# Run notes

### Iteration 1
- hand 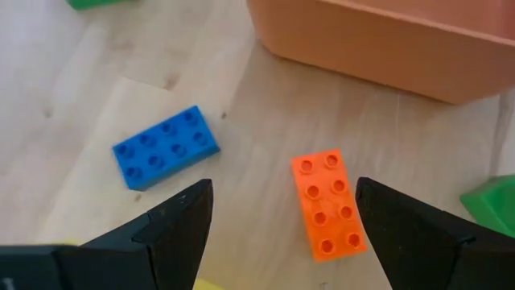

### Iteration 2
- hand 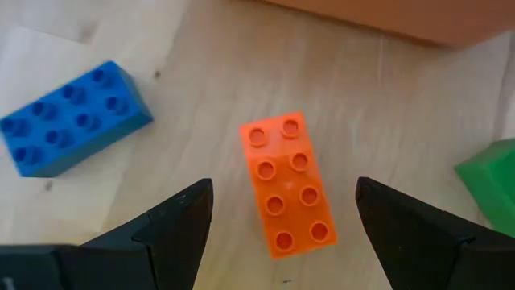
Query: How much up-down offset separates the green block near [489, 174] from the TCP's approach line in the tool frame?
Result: up: 0.2 centimeters
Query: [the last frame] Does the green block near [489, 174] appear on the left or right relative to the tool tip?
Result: right
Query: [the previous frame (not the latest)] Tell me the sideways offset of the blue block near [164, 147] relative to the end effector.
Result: left: 7.3 centimeters
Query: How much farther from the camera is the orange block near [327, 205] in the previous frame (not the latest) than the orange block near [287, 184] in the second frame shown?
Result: 4.0 centimeters
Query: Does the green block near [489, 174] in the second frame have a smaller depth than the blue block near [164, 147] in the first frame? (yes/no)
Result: yes
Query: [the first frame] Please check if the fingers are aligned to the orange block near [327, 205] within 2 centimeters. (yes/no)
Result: no
